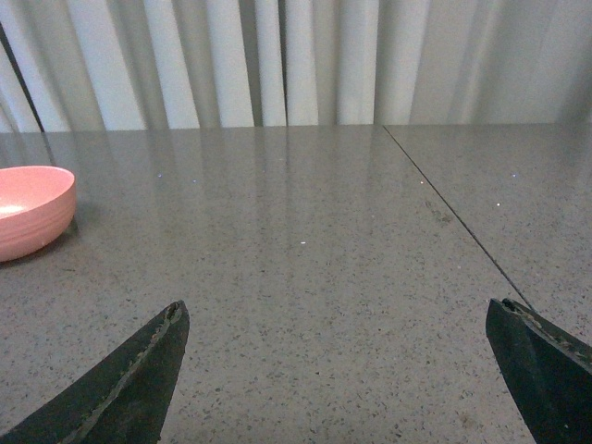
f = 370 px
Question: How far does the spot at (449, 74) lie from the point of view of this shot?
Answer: It's roughly 693 mm from the lens.

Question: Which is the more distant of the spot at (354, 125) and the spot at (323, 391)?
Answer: The spot at (354, 125).

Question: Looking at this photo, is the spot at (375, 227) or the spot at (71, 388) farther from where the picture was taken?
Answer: The spot at (375, 227) is deeper.

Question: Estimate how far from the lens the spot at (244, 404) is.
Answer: About 212 mm from the camera.

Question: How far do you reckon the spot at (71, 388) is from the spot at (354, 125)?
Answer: Looks like 706 mm.

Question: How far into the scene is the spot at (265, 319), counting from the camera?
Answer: The spot at (265, 319) sits about 270 mm away.

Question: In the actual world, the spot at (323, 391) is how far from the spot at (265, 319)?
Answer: About 71 mm, straight-line.

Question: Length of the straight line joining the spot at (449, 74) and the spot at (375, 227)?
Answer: 471 mm or so.

